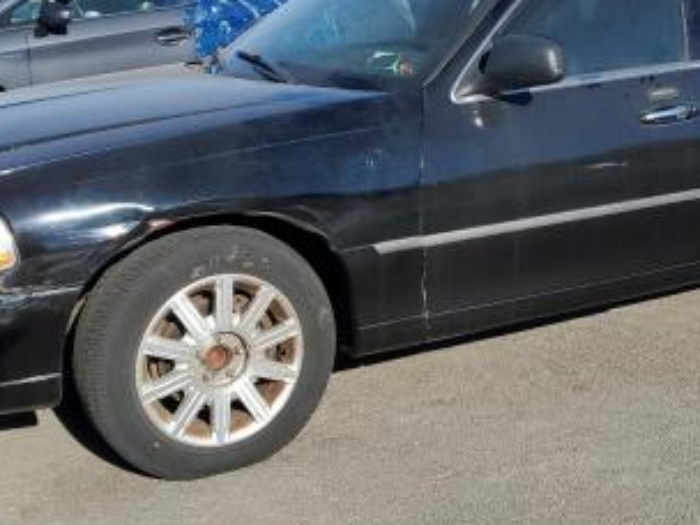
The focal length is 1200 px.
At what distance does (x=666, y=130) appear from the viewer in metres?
4.19

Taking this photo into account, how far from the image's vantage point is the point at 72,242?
3.39 metres

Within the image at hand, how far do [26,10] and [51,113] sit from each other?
14.3 feet

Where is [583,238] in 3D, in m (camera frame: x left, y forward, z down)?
(-0.80, 4.08, -0.08)

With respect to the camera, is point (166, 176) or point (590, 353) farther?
point (590, 353)

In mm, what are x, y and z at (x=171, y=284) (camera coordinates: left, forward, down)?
(510, 3478, 60)

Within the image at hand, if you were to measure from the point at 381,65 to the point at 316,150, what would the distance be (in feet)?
1.86

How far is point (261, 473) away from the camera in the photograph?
3.70 metres

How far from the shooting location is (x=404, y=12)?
432 centimetres

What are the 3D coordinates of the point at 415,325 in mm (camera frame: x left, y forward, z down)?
(-215, 3907, 205)

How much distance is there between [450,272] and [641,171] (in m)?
0.82

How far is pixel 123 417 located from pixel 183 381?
20cm

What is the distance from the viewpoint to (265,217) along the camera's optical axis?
3641 millimetres

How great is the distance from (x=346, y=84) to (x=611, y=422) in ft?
4.71

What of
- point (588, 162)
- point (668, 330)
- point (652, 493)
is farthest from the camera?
point (668, 330)

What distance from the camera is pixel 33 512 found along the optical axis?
11.6 feet

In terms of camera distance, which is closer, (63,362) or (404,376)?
(63,362)

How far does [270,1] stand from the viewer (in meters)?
8.77

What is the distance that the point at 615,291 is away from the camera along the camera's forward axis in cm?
423

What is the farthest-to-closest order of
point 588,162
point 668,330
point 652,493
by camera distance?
point 668,330 > point 588,162 > point 652,493

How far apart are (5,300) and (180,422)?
623 millimetres

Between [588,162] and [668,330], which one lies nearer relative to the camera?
[588,162]

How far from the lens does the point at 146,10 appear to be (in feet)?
27.2
